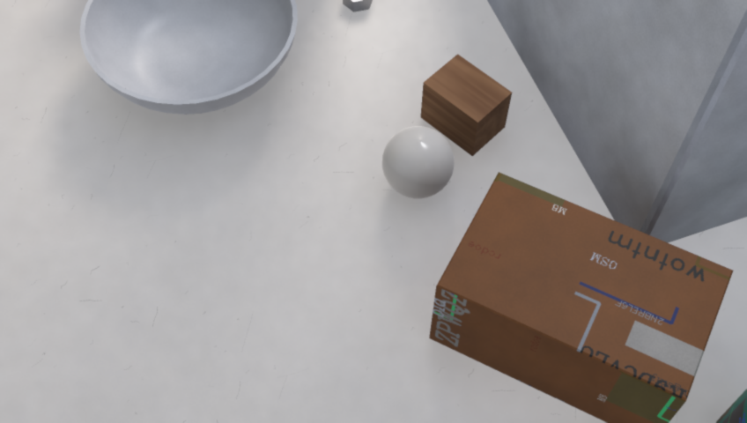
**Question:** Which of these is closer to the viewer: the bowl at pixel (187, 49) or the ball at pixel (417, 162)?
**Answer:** The ball.

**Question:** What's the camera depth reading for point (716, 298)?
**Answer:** 46.4 centimetres.

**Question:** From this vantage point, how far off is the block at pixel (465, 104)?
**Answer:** 56.4 centimetres.

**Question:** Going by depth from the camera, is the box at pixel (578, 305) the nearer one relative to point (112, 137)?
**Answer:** Yes.

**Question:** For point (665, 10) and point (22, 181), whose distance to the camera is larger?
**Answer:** Point (22, 181).

